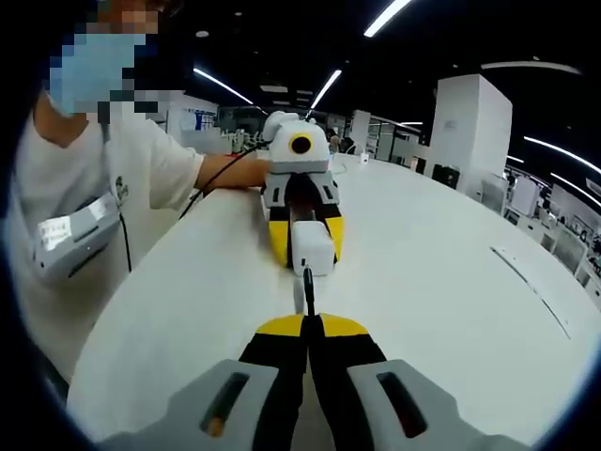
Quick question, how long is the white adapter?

0.056 m

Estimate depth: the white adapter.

0.172 m

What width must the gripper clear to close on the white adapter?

0.038 m

